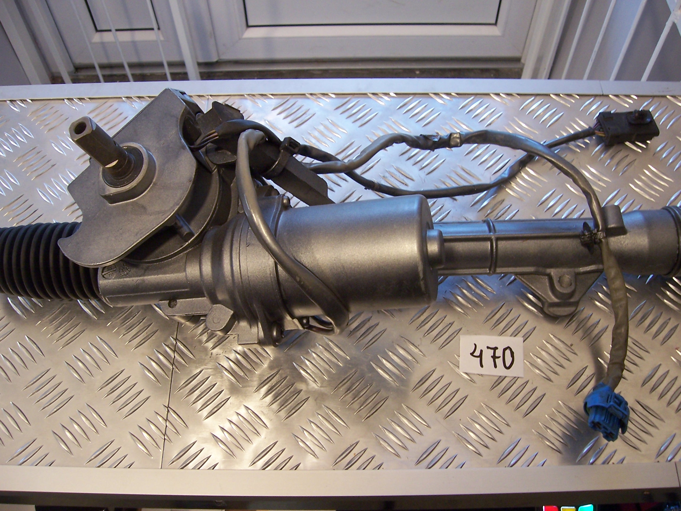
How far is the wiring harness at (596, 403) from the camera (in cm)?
50.8
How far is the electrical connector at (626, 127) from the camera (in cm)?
61.8
